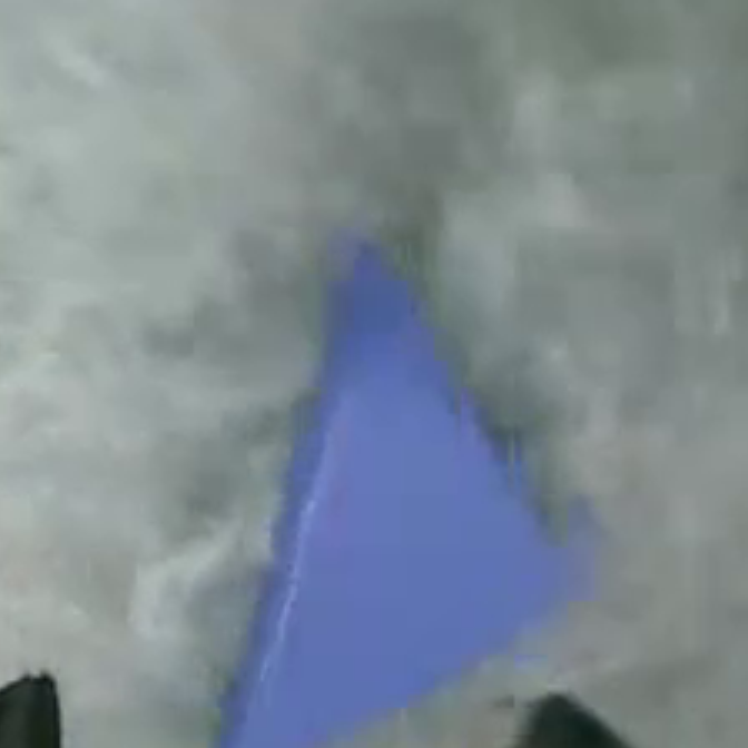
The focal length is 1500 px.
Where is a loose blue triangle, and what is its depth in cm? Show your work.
Pixel: (402, 529)
Opposite edges: (281, 517), (569, 591)
Span in the image = √((569 - 281)² + (591 - 517)²) = 297 px
Actual span ≈ 3.4 cm
Depth = focal length · actual span / span in the image = 1500 · 3.4 / 297 = 17.2 cm
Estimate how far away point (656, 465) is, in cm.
16.6
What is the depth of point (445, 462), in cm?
16.2
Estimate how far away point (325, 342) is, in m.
0.162
